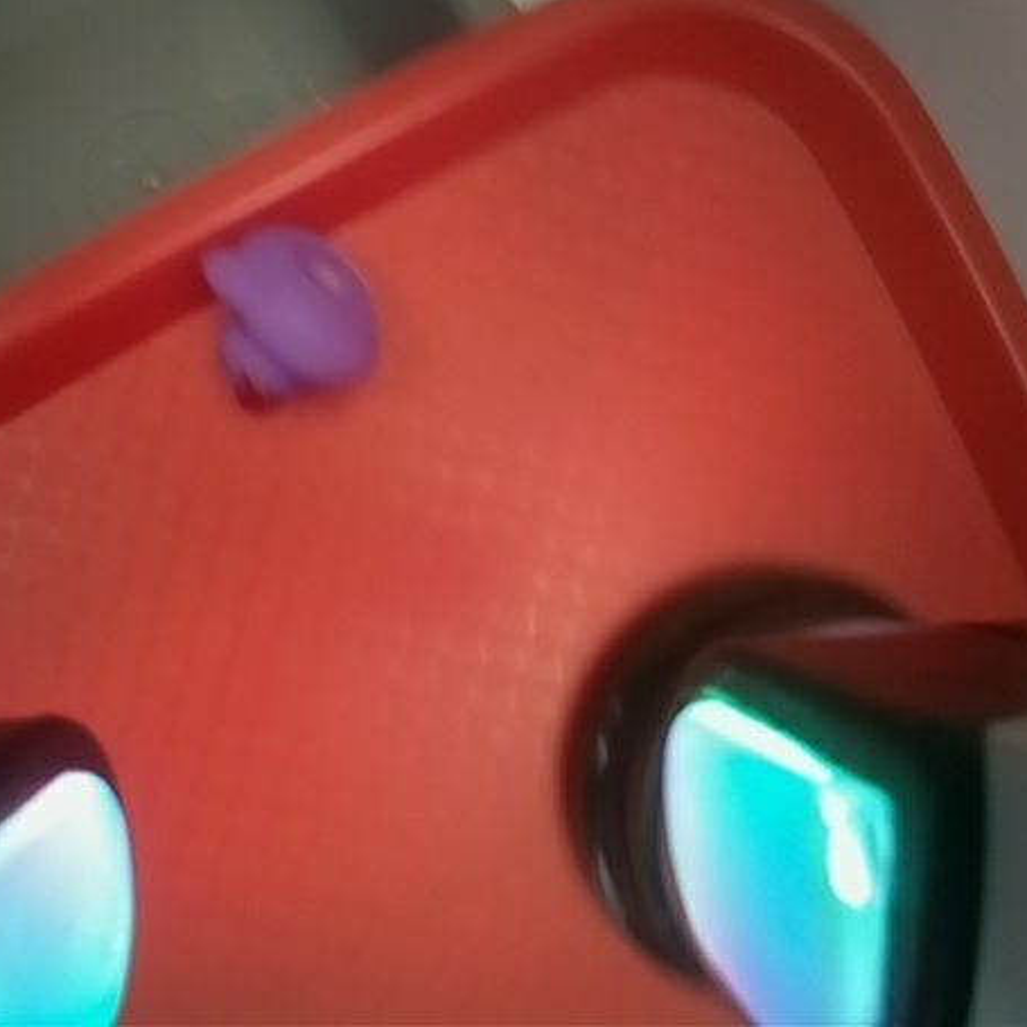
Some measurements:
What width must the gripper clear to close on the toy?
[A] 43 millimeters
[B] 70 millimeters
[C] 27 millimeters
C
